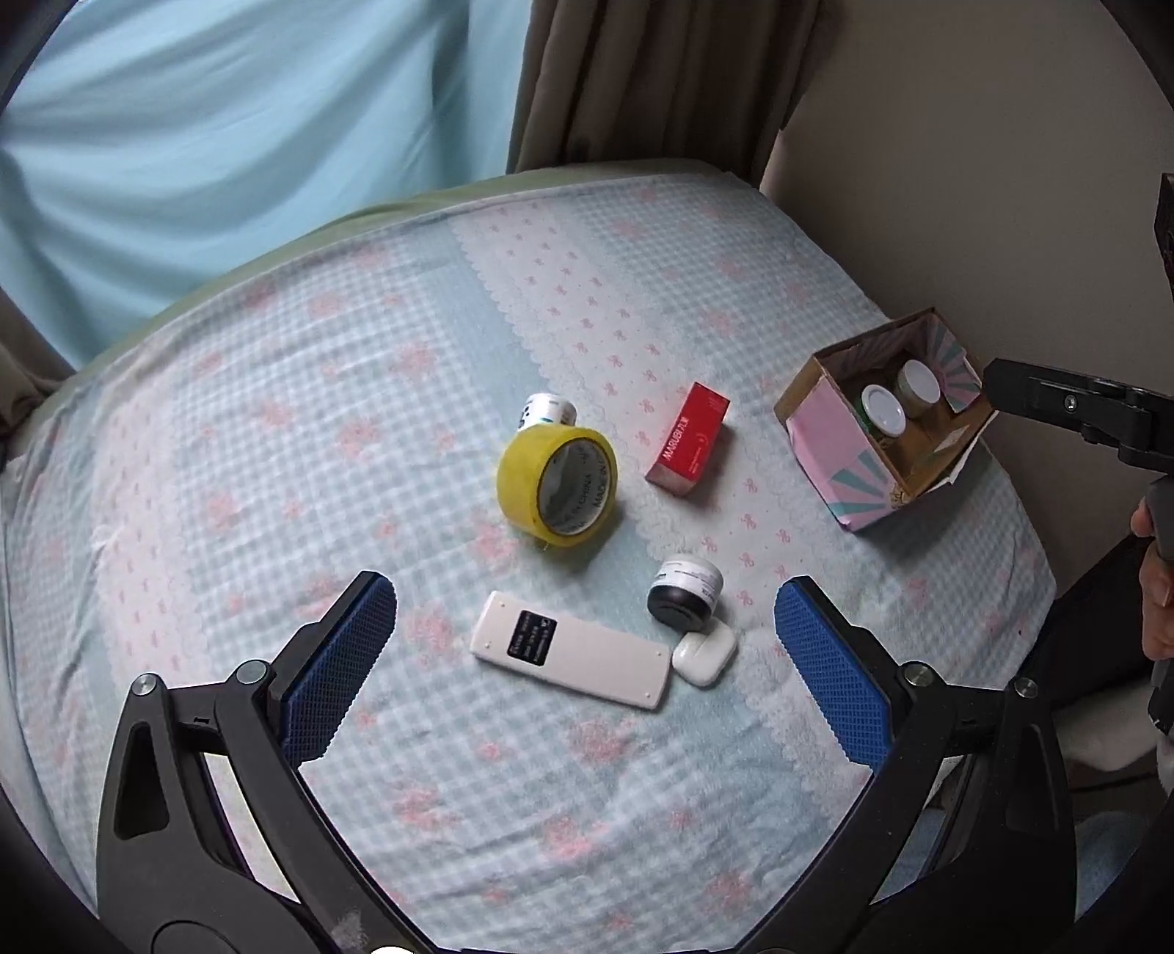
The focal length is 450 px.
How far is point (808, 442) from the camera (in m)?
0.44
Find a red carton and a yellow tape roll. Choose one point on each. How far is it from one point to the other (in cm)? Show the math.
Red carton: pixel (682, 459), depth ≈ 39.8 cm
Yellow tape roll: pixel (564, 498), depth ≈ 40.7 cm
Offset across the image ≈ 11.1 cm
Depth offset = 40.7 - 39.8 = 0.9 cm
Total distance = √(offset across the image² + depth offset²) = √(11.1² + 0.9²) = 11.1 cm
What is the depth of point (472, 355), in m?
0.47
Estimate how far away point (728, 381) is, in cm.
49.1
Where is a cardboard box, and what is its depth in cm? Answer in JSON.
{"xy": [862, 478], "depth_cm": 38.3}
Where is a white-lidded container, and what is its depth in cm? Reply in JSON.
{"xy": [919, 389], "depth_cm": 47.5}
